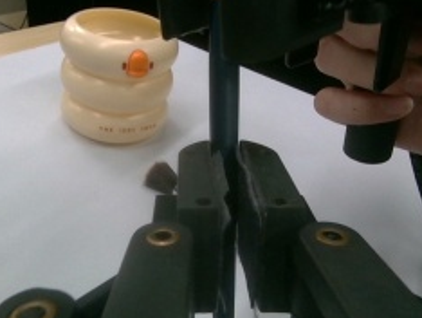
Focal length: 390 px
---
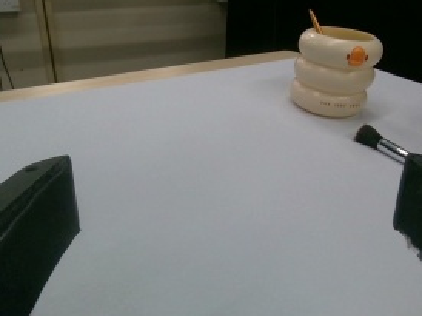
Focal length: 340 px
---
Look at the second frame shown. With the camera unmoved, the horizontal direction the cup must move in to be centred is left.
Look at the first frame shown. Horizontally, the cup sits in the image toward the left.
